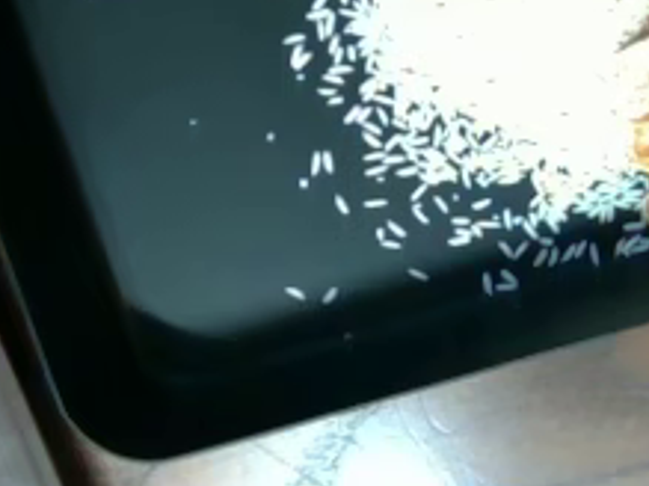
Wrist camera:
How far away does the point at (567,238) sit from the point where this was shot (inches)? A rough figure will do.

~11 in

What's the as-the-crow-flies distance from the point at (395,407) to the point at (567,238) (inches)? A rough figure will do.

~3 in

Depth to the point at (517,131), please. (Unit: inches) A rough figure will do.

~11 in

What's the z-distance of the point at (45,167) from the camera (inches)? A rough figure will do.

~12 in

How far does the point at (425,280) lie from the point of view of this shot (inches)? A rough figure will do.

~12 in

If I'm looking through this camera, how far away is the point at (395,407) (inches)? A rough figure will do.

~12 in

